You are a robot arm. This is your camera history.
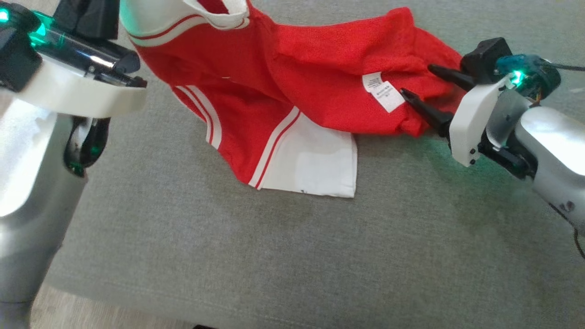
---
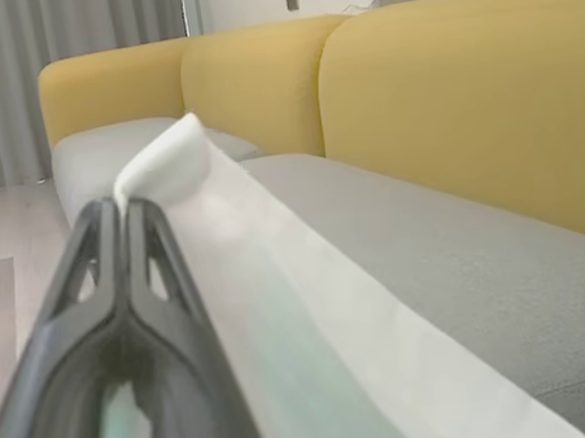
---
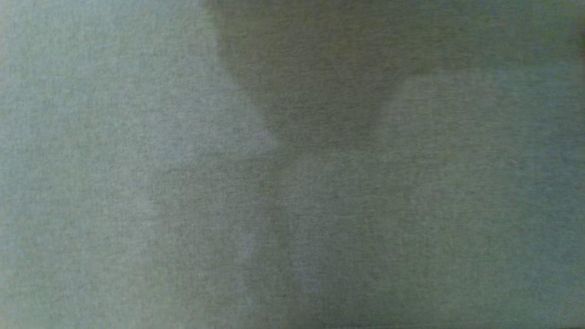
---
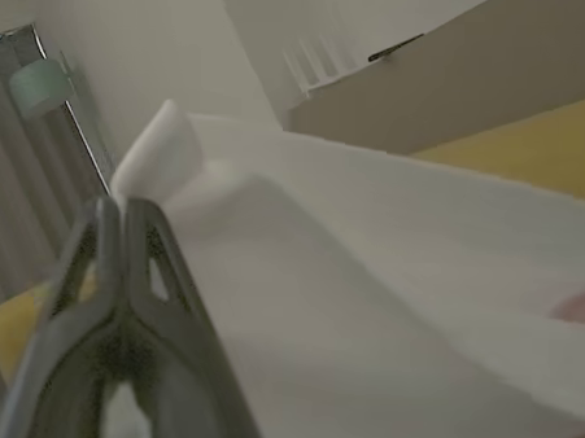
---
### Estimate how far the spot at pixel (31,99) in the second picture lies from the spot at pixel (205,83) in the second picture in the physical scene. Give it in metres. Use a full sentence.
As the crow flies, the spot at pixel (205,83) in the second picture to the spot at pixel (31,99) in the second picture is 1.40 m.

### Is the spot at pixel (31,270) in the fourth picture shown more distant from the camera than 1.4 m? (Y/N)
Y

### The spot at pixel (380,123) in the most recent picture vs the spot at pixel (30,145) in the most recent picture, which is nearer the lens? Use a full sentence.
The spot at pixel (380,123) in the most recent picture and the spot at pixel (30,145) in the most recent picture differ in depth, and the closer of them is the spot at pixel (380,123) in the most recent picture.

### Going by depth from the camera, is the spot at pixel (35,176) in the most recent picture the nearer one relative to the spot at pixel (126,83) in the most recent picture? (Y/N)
N

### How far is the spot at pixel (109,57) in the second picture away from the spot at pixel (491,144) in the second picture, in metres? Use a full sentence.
The actual distance between the spot at pixel (109,57) in the second picture and the spot at pixel (491,144) in the second picture is close to 1.93 m.

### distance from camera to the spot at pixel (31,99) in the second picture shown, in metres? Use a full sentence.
The z-distance from the camera to the spot at pixel (31,99) in the second picture shown is 3.24 m.

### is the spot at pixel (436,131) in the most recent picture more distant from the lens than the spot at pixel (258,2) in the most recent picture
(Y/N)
N

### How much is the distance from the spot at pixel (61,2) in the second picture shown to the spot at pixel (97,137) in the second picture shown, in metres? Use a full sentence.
The distance of the spot at pixel (61,2) in the second picture shown from the spot at pixel (97,137) in the second picture shown is about 1.40 m.

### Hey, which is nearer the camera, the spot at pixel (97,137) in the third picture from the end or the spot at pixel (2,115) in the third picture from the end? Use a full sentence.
Looking at the spot at pixel (97,137) in the third picture from the end and the spot at pixel (2,115) in the third picture from the end, the camera sits closer to the spot at pixel (97,137) in the third picture from the end.

